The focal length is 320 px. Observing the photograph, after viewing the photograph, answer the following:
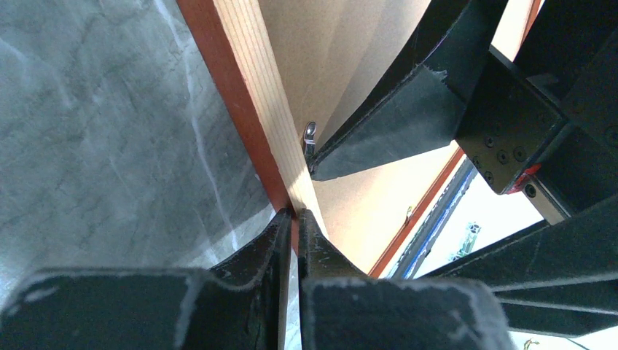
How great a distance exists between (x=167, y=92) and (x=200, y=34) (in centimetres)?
2.0

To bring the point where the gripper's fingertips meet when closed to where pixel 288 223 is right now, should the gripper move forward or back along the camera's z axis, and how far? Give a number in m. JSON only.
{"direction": "back", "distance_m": 0.026}

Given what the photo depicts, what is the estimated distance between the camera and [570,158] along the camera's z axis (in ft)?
0.390

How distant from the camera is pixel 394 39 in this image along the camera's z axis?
0.559 feet

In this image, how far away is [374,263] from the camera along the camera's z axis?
31.8cm

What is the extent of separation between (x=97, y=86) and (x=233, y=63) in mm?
36

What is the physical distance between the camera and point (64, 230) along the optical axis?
0.089 metres

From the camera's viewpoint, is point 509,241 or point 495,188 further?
point 495,188

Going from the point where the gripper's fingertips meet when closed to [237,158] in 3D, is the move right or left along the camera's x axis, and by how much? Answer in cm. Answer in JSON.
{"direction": "left", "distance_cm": 2.3}

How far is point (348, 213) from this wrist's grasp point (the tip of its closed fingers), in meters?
0.079

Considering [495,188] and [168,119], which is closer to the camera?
[168,119]

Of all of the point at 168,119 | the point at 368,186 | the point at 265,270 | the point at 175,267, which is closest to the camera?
the point at 265,270

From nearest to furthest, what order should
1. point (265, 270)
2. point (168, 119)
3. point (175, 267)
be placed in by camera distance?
point (265, 270)
point (168, 119)
point (175, 267)

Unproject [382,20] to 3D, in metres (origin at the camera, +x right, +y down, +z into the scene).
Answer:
(0.037, -0.078, 0.155)

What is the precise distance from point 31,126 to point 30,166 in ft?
0.034

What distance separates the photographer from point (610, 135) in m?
0.090

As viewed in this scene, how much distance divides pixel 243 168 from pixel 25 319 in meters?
0.105

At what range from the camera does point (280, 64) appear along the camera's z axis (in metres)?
0.118

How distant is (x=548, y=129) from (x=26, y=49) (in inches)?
6.03

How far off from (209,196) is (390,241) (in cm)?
24.7

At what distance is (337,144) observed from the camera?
0.139 metres

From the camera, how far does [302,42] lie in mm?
122

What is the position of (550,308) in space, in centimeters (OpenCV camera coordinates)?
(8.4, 4.6, 10.8)

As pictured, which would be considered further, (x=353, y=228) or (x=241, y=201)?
(x=353, y=228)

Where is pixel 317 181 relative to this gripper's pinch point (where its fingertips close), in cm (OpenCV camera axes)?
(1.1, -1.5, 2.4)

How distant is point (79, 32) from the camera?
0.075 m

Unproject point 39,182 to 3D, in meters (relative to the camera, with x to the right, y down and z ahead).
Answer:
(-0.069, 0.001, 0.080)
